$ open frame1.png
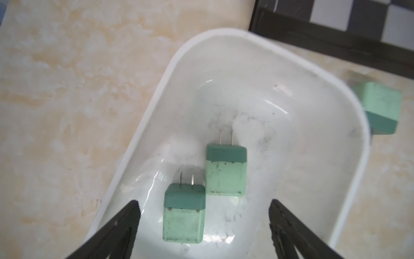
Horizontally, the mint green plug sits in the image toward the right.
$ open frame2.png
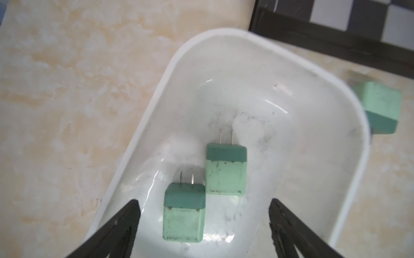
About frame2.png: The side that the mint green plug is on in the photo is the right.
